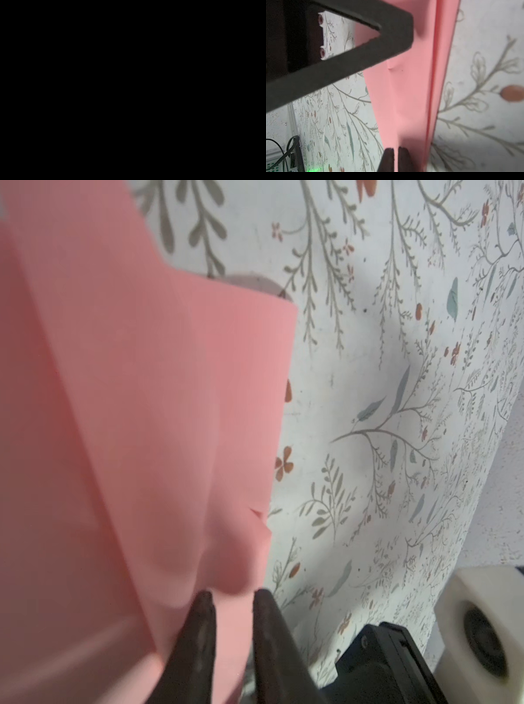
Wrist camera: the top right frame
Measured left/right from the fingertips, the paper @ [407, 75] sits 7 mm right.
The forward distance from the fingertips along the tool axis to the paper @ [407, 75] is 21 mm.
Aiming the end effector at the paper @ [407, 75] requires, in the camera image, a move up.
